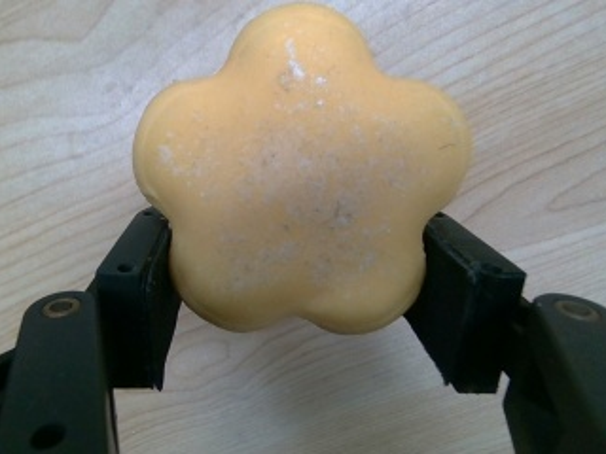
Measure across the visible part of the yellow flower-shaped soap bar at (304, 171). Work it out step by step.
Real size ≈ 5.8 cm
Edge pixels: (197, 310), (381, 73)
Size in the image = √((381 - 197)² + (310 - 73)²) = 300 px
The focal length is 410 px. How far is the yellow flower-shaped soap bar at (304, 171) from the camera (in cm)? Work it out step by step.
Distance from the camera = focal length × real size / size in the image = 410 × 5.8 / 300 = 7.9 cm
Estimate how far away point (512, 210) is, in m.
0.138
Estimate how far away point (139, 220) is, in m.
0.092
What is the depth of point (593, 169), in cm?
13.4
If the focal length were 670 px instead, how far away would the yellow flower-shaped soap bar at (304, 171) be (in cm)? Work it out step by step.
Distance from the camera = focal length × real size / size in the image = 670 × 5.8 / 300 = 13.0 cm
